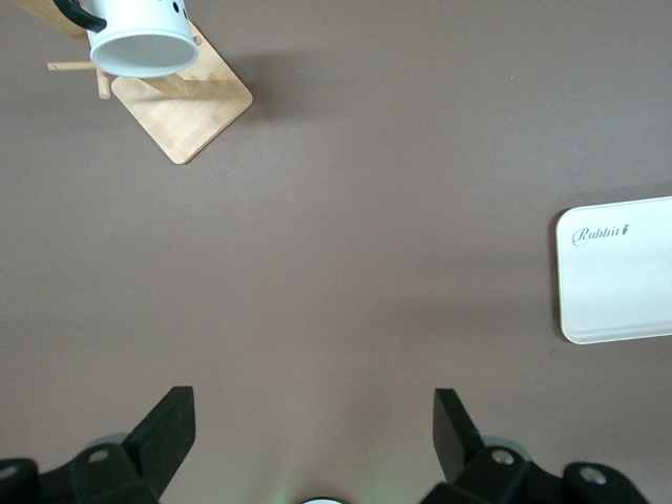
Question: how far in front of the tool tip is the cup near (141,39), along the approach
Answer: 21.1 cm

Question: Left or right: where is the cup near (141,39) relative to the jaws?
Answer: left

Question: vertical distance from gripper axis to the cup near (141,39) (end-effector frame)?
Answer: 23.5 cm up

